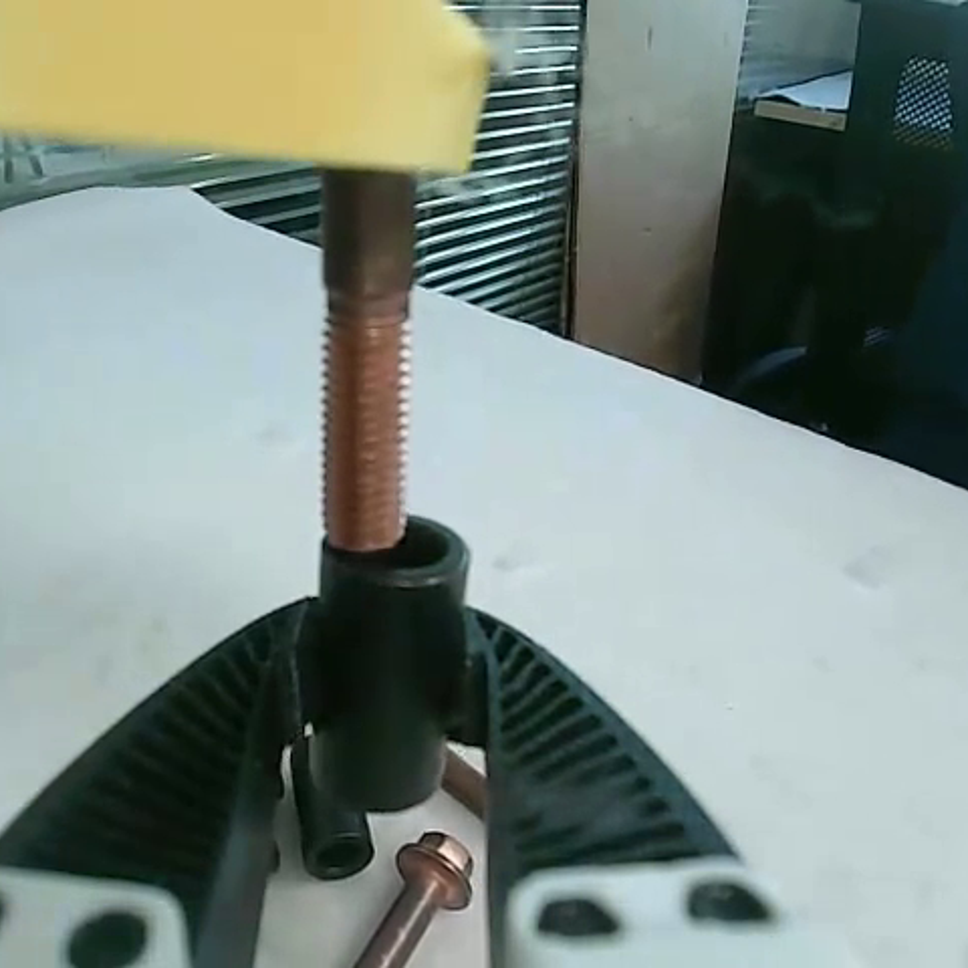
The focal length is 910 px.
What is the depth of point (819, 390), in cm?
69.8
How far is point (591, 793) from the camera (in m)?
0.094
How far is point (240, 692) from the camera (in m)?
0.111
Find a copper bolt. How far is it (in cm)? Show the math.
Location: (368, 206)
Edges: (325, 360), (406, 360)
Size in pixels = 406 - 325 = 81 px
True size: about 1.0 cm
Distance from the camera = focal length * true size / size in pixels = 910 * 1.0 / 81 = 11.2 cm
